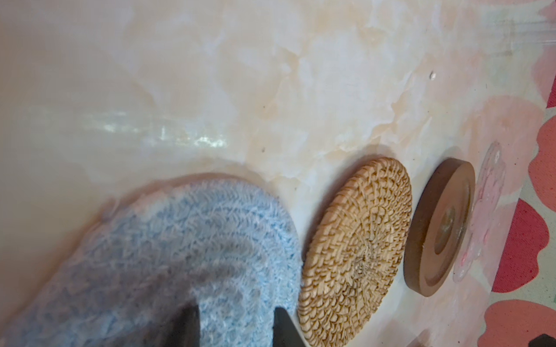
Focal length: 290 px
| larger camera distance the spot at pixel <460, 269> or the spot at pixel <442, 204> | the spot at pixel <460, 269> |
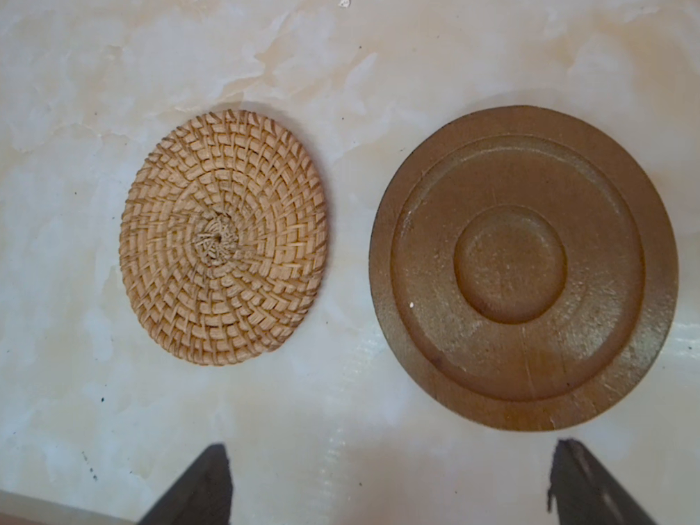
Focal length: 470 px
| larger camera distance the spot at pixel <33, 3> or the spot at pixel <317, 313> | the spot at pixel <33, 3> |
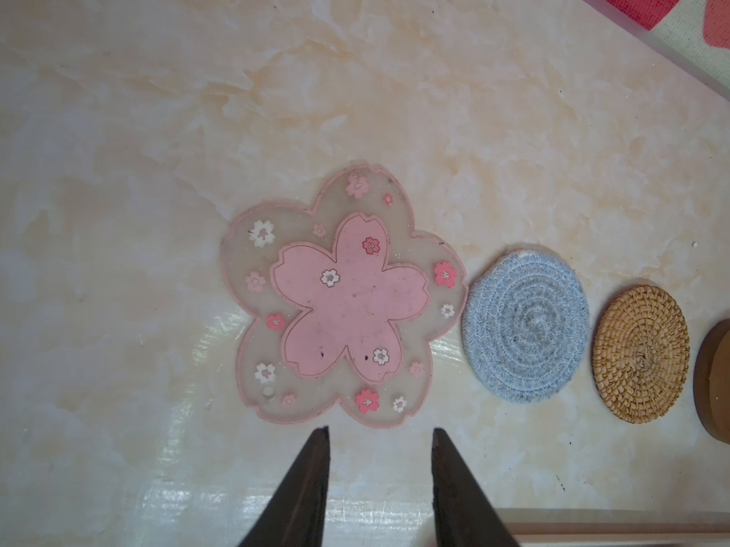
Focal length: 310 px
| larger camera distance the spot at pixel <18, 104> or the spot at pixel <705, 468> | the spot at pixel <705, 468> |
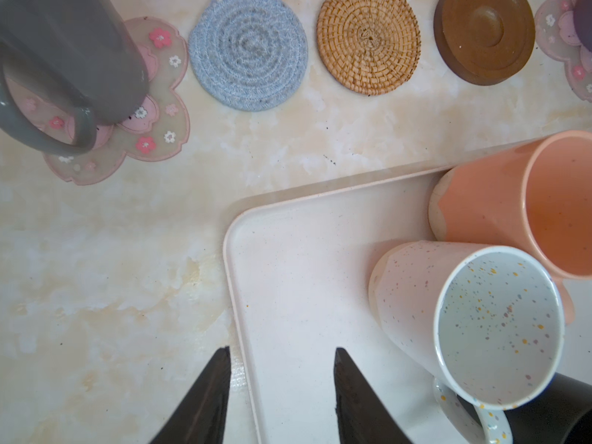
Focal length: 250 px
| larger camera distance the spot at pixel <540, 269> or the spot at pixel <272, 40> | the spot at pixel <272, 40> |
